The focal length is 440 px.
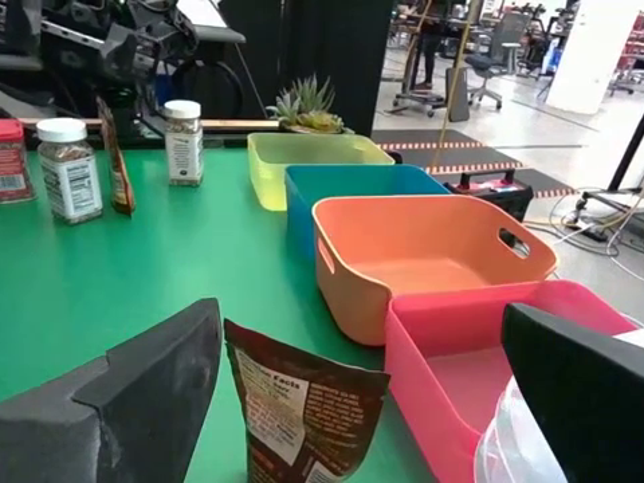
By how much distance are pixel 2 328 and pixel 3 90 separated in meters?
0.71

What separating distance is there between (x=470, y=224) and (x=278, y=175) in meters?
0.23

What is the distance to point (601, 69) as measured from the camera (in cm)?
510.1

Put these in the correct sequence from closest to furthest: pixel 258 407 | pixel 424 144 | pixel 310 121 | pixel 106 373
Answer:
pixel 106 373 → pixel 258 407 → pixel 310 121 → pixel 424 144

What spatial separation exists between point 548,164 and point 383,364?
3.93m

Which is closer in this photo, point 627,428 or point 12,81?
point 627,428

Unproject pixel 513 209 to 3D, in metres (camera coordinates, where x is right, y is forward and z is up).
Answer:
(0.938, 2.114, 0.154)

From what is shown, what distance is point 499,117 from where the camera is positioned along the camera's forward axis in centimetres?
503.0

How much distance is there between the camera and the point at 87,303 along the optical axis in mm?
373

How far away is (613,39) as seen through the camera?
4.95m

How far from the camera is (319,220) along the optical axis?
1.373ft

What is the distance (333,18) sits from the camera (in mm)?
2163

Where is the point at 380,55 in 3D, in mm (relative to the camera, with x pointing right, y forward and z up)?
(304, 2249, 965)

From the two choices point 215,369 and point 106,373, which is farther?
point 215,369

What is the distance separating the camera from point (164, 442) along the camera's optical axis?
0.08m

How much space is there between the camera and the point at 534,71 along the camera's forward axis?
5.69 m

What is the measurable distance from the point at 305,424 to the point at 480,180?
2076 mm

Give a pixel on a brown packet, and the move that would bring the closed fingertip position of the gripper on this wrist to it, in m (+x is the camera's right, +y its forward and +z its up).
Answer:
[298,401], offset (-0.021, 0.067, -0.046)
